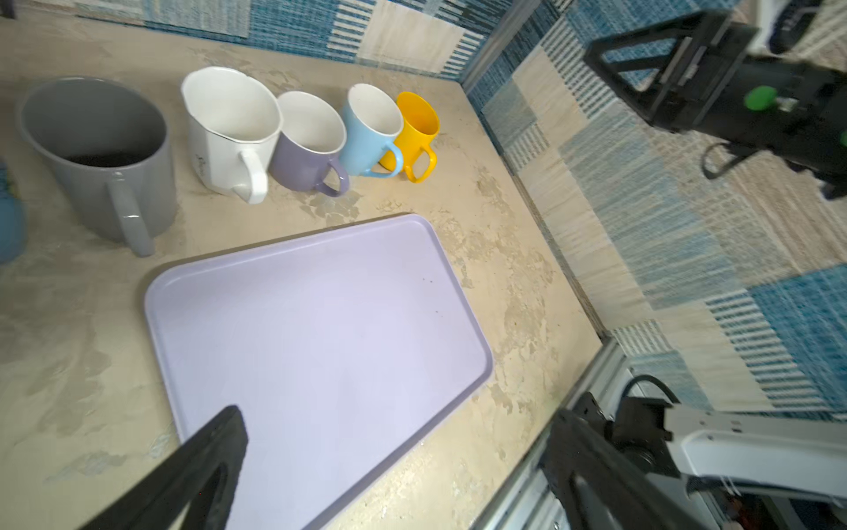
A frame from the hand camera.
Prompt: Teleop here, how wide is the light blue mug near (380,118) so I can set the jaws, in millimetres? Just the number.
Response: 76

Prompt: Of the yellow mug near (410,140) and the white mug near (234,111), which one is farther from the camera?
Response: yellow mug

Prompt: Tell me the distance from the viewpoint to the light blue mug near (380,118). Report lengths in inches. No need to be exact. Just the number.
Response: 17

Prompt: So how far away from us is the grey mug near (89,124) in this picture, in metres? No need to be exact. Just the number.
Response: 0.24

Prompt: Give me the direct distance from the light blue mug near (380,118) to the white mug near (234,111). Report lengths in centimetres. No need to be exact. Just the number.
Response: 20

